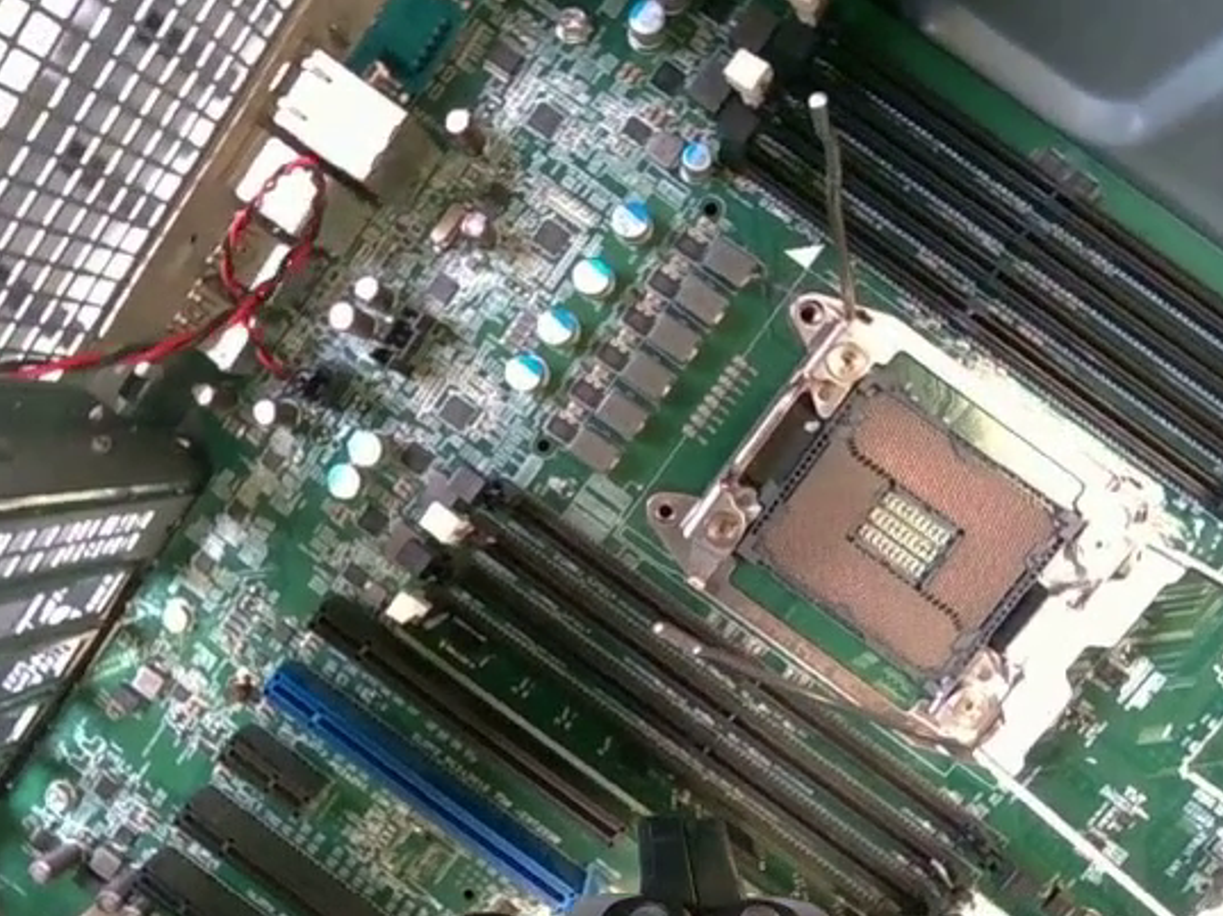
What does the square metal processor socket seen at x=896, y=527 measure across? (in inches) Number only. 2.3
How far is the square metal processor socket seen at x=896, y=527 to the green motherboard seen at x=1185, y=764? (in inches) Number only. 3.4
